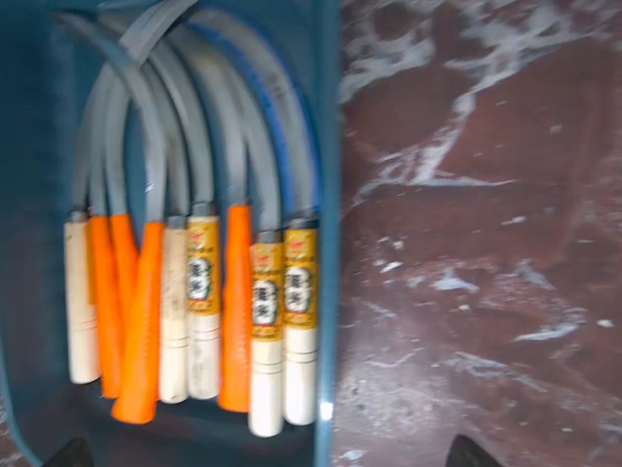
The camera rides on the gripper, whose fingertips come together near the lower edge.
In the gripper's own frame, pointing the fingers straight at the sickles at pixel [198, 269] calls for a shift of 5.2 cm to the left and 3.5 cm down.
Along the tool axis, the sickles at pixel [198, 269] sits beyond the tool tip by 15.8 cm.
